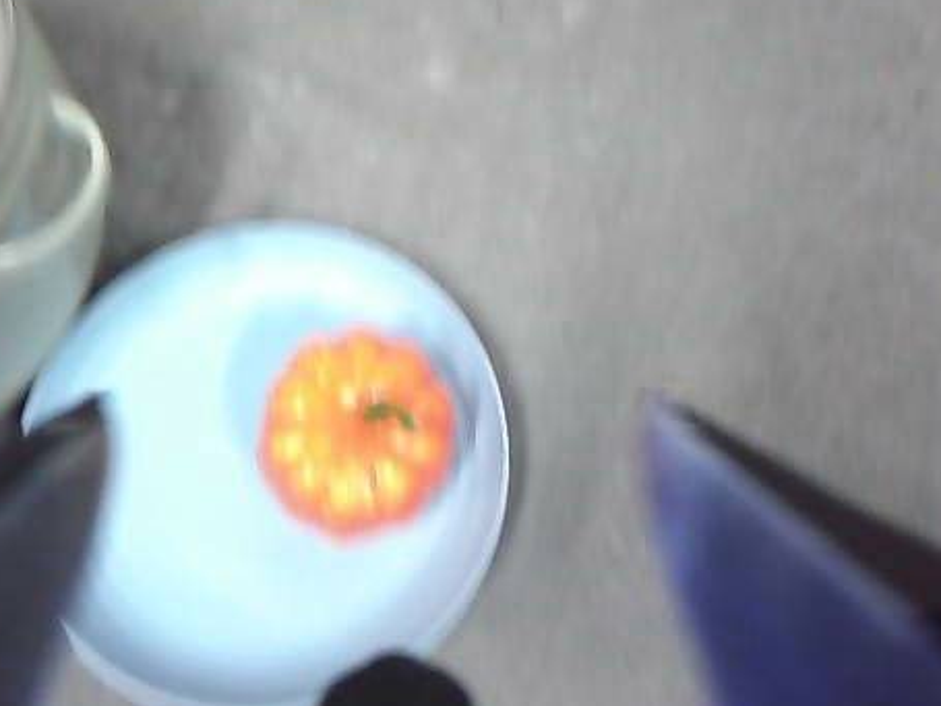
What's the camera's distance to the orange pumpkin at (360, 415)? 360 mm
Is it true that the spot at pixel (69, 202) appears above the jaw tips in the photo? Yes
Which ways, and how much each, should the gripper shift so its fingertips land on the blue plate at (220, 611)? Left: 64 mm; down: 204 mm; forward: 179 mm
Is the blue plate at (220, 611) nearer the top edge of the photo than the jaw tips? No
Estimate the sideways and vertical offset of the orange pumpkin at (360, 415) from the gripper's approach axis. Left: 7 mm; down: 123 mm
